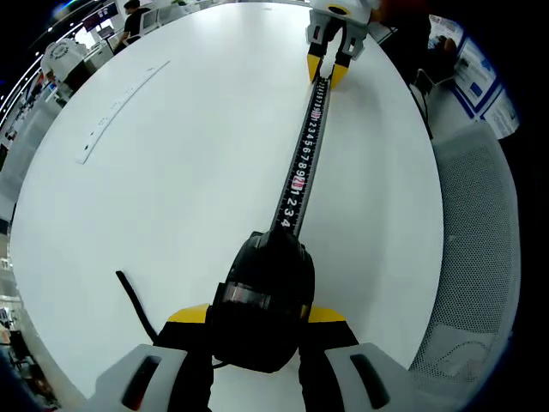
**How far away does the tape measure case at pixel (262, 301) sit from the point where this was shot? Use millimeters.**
71mm

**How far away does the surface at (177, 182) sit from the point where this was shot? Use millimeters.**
174mm

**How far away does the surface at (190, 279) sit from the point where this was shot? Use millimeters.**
150mm

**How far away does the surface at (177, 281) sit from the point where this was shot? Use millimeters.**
149mm

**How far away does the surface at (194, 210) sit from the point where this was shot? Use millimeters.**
167mm

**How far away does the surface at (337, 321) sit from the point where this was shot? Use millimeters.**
77mm

